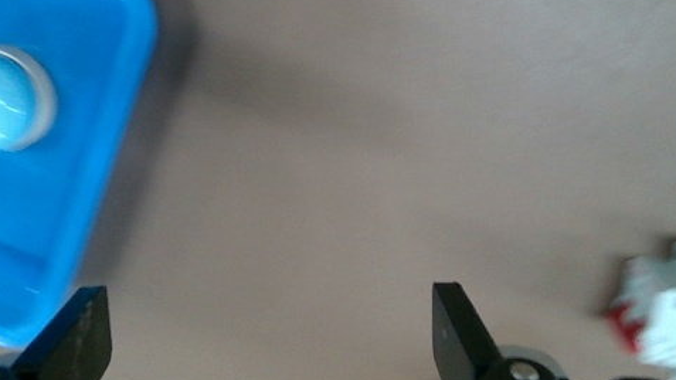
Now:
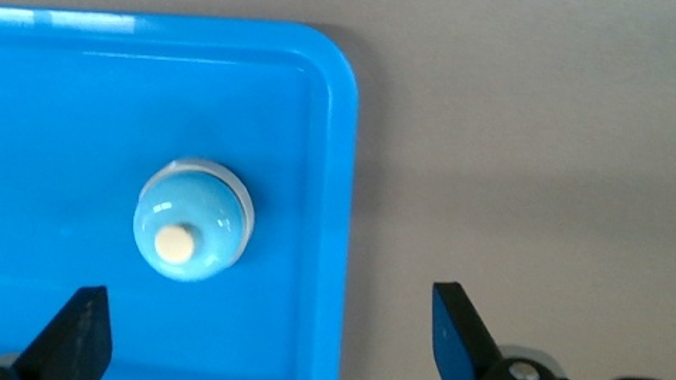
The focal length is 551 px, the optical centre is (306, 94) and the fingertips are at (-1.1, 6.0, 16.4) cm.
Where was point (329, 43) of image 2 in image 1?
out of view
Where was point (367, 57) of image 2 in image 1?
[182, 10]
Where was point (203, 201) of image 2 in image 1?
[0, 84]
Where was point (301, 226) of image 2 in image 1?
[85, 136]
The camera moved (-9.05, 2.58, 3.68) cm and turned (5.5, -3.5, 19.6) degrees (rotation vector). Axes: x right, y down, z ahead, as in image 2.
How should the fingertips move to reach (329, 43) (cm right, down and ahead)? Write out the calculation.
Same point in image 1: out of view, so can't triangulate
Depth by eye ≈ 26.0 cm
Right of the camera = (x − centre x) × depth / focal length = (329 − 306) × 26.0 / 551 = 1.1 cm
Down from the camera = (y − centre y) × depth / focal length = (43 − 94) × 26.0 / 551 = -2.4 cm
Offset = (right, down, depth) − fingertips = (1.1, -2.4, 26.0) − (-1.1, 6.0, 16.4) = (2.2, -8.4, 9.6) cm
Between the fingers? no
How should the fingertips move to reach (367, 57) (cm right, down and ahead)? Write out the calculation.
Same point in image 1: (182, 10)
Lens distortion: small
Without the rotation = (182, 10) rotated by (-5.5, 3.5, -19.6) degrees = (205, 103)
Disparity in x = 205 − 367 = -162 px
Pixels from centre = 205 − 306 = -101 px
Depth = (focal length × move right − pixels from centre × move ahead) / disparity = (551 × (-9.05) − (-101) × 3.68) / (-162) = (-4986.55 − (-371.68)) / (-162) = -4614.87 / (-162) = 28.5 cm
Right of the camera = (x − centre x) × depth / focal length = (367 − 306) × 28.5 / 551 = 3.2 cm
Down from the camera = (y − centre y) × depth / focal length = (57 − 94) × 28.5 / 551 = -1.9 cm
Offset = (right, down, depth) − fingertips = (3.2, -1.9, 28.5) − (-1.1, 6.0, 16.4) = (4.3, -7.9, 12.1) cm
Between the fingers? no
